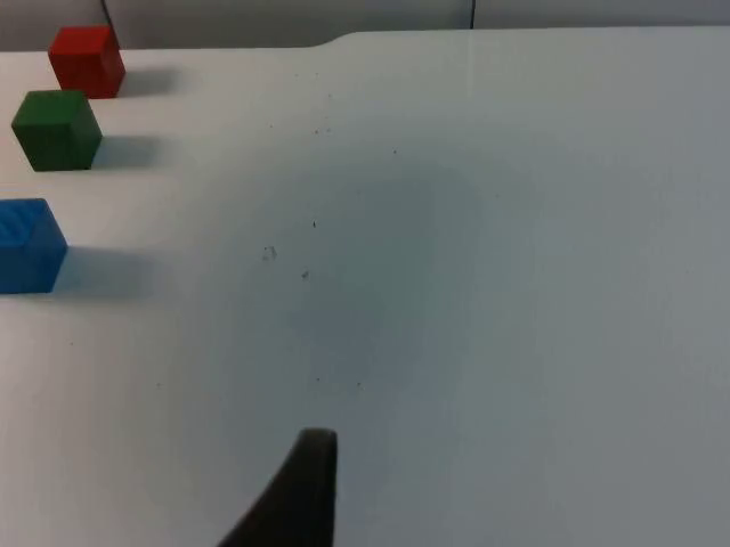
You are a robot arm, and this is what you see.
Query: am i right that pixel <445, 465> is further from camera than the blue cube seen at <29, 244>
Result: No
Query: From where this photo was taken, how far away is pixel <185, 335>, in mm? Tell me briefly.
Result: The depth of pixel <185, 335> is 491 mm.
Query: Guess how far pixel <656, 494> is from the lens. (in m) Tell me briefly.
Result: From the lens, pixel <656, 494> is about 0.404 m away.
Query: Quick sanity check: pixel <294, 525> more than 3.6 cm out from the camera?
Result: Yes
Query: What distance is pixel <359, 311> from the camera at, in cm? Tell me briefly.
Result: Pixel <359, 311> appears at a camera distance of 50.0 cm.
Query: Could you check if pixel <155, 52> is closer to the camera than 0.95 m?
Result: Yes
